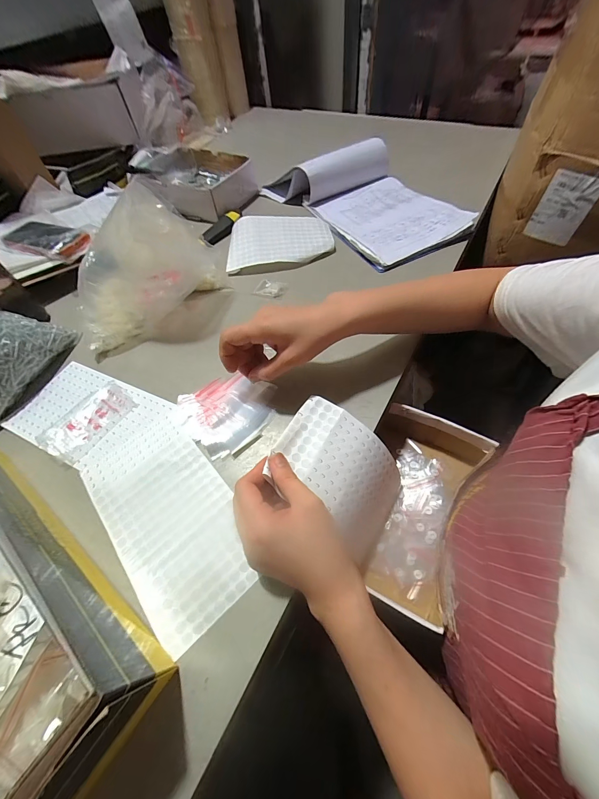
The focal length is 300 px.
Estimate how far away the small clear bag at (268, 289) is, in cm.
52.2
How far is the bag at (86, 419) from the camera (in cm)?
40.3
